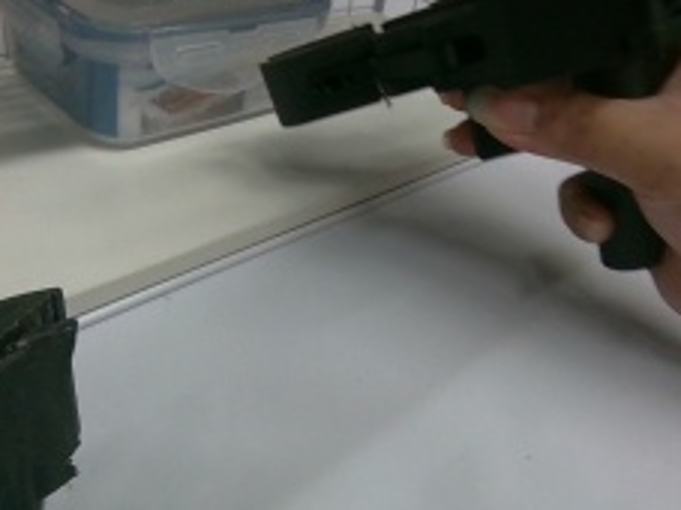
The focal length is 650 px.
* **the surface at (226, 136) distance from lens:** 11 in
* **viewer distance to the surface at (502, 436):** 8 in
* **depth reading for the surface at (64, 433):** 3 in
